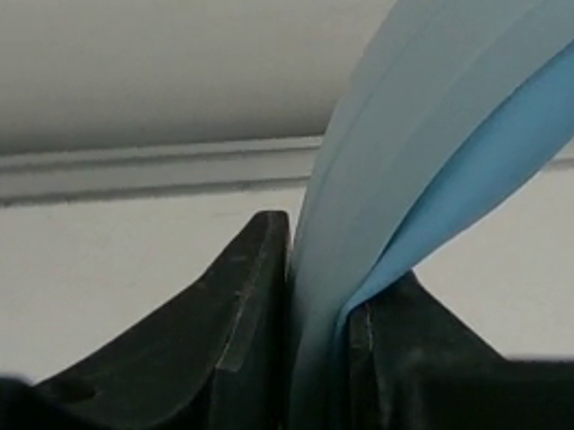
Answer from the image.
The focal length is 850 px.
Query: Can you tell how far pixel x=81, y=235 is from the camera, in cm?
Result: 69.5 centimetres
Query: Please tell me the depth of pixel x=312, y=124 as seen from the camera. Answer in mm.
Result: 765 millimetres
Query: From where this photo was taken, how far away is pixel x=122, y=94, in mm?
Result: 708 millimetres
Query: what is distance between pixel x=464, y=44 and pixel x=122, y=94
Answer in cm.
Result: 64.5 centimetres
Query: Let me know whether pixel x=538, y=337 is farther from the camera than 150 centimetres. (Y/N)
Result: N
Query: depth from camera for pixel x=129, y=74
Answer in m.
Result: 0.689 metres
